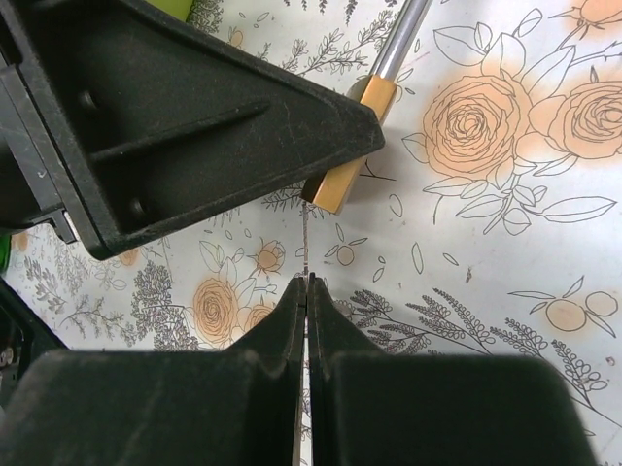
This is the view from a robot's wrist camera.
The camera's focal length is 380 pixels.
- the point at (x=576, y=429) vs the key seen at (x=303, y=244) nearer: The point at (x=576, y=429)
